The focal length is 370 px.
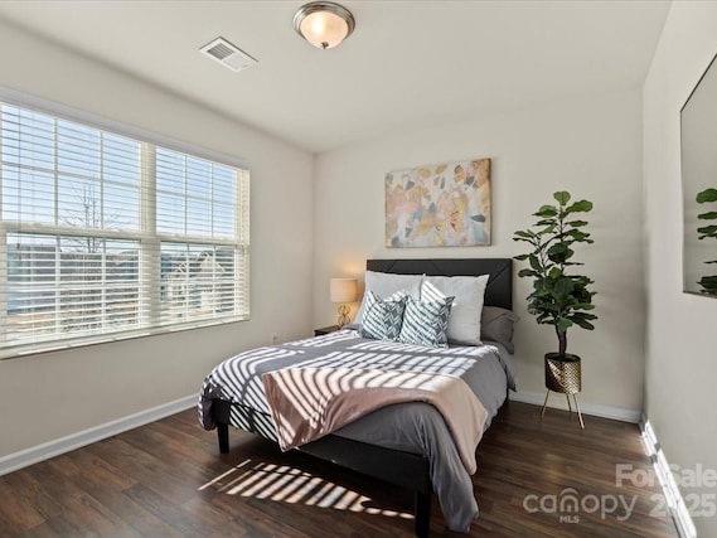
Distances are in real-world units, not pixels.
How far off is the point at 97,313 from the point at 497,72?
342cm

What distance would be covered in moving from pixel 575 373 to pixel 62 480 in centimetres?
344

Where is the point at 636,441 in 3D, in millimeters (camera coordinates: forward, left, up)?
(2697, -1943, -1210)

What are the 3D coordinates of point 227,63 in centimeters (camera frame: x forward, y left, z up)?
(260, 93, 145)

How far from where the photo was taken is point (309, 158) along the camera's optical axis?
15.4 ft

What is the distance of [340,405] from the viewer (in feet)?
6.17

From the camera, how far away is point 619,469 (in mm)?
2310

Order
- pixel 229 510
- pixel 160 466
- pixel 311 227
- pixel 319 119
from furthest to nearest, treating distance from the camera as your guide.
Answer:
pixel 311 227
pixel 319 119
pixel 160 466
pixel 229 510

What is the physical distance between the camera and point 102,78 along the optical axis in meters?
2.61

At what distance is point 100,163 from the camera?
260 cm

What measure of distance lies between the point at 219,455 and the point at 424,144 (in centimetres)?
338

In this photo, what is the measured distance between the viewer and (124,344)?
9.05 feet

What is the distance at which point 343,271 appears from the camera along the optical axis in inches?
177

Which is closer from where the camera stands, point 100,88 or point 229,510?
point 229,510

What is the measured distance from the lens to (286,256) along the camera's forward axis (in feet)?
14.2

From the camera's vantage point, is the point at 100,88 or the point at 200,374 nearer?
the point at 100,88

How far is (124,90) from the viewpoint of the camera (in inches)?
108

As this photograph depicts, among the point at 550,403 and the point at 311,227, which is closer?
the point at 550,403

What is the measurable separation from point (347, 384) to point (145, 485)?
1.28 m

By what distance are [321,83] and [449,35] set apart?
104 cm

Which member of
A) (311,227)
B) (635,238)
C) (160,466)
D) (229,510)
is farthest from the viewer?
(311,227)

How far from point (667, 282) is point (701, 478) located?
106 centimetres

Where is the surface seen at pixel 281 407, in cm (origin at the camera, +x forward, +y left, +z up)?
(206, 43, -77)
